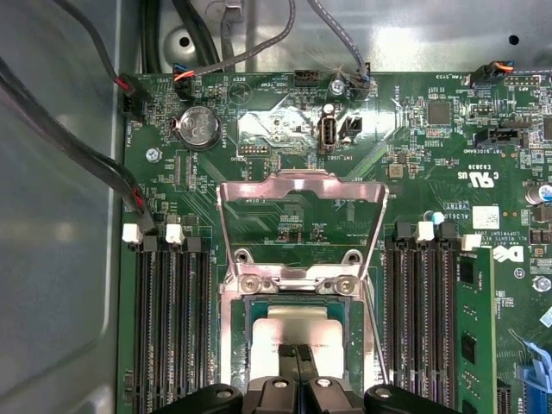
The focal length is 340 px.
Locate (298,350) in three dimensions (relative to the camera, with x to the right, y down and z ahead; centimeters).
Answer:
(1.0, 6.0, 14.6)

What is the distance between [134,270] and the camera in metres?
0.17

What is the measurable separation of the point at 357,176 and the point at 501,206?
2.90 inches

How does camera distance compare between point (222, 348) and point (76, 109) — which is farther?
point (222, 348)

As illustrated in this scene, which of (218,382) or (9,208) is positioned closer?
(9,208)

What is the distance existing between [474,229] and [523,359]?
67mm

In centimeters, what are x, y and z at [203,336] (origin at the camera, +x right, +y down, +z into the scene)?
(-3.6, 6.2, 16.8)

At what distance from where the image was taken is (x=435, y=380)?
163mm

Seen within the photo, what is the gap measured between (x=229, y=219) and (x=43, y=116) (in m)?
0.09

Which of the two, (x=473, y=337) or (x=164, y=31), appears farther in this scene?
(x=164, y=31)

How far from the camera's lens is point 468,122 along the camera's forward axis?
17.2 centimetres

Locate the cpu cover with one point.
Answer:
(302, 181)

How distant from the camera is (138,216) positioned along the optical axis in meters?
0.15

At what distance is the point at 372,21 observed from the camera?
19.2 centimetres

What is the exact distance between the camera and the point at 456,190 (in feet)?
0.56

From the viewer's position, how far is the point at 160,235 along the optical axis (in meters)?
0.17

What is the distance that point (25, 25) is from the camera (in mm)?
113

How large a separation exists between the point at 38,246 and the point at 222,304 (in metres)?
0.08
